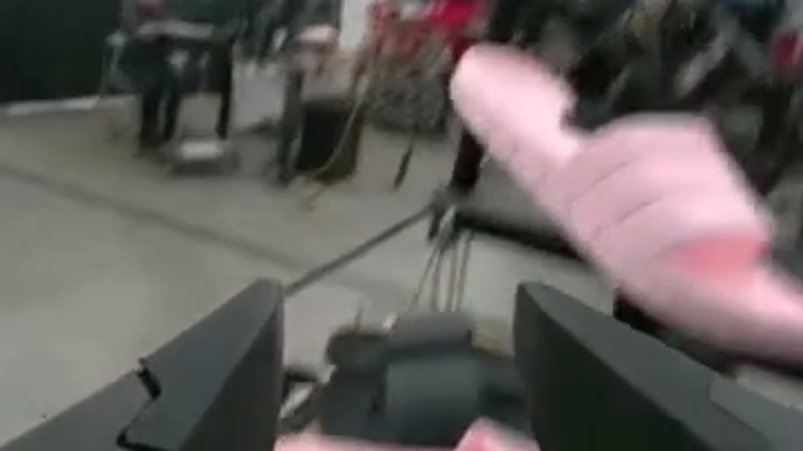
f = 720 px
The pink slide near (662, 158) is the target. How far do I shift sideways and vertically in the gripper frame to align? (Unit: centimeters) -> right 20.0 cm, down 8.6 cm
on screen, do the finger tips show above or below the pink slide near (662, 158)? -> below
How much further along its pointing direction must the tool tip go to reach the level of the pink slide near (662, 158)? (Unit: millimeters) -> 346 mm
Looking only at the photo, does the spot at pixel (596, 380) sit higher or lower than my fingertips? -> lower
